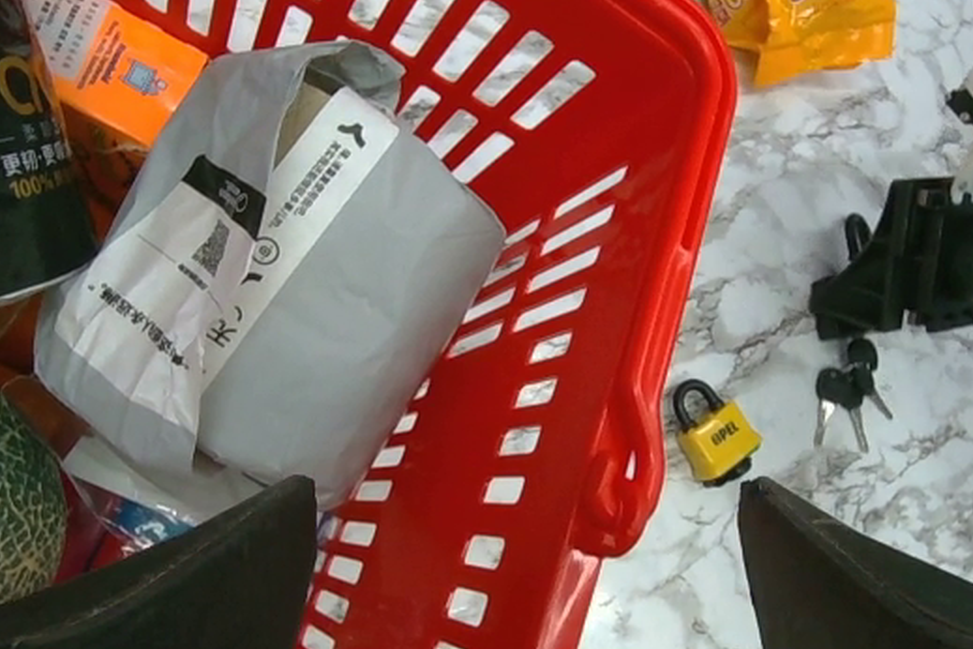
The horizontal direction the melon must move in the image to reach the padlock is right.
Compared with the melon, the padlock is, in distance from the camera, farther.
